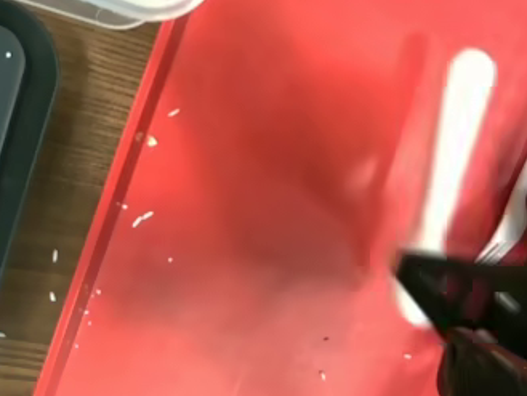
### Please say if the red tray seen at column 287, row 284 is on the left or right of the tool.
right

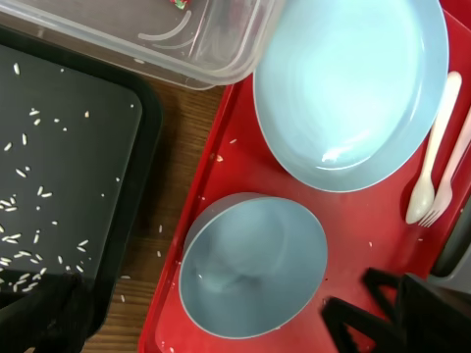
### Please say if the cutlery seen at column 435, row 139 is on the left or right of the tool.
right

